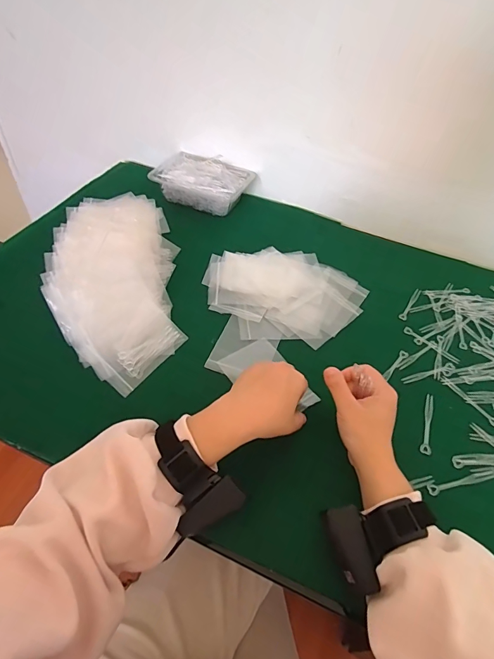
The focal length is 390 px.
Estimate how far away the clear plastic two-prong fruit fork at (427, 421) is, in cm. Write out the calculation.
Edges: (428, 393), (425, 455)
Physical size ≈ 7.8 cm
Apparent size = sqrt((428 - 425)^2 + (455 - 393)^2) = 62 px
Depth = focal length * physical size / apparent size = 390 * 7.8 / 62 = 49.1 cm
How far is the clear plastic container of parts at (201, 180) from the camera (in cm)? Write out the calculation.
Edges: (154, 168), (241, 195)
Physical size ≈ 18.2 cm
Apparent size = sqrt((241 - 154)^2 + (195 - 168)^2) = 91 px
Depth = focal length * physical size / apparent size = 390 * 18.2 / 91 = 78.0 cm
